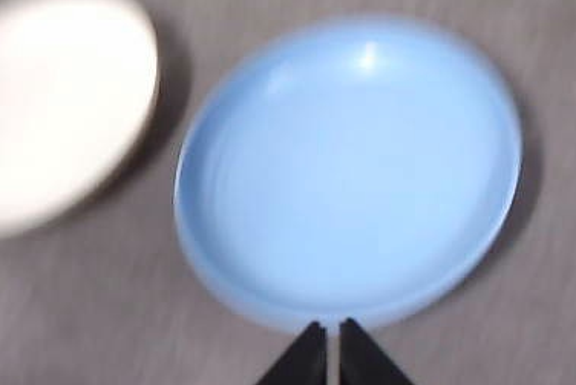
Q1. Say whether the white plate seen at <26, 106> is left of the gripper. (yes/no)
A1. Yes.

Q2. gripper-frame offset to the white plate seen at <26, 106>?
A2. 21.7 cm left, then 6.1 cm down, then 37.8 cm forward.

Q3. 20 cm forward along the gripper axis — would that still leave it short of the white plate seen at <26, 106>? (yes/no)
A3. Yes.

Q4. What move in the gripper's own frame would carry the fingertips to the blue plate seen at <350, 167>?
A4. 1.2 cm right, then 7.0 cm down, then 27.6 cm forward.

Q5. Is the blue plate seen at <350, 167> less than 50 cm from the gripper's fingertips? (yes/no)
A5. Yes.

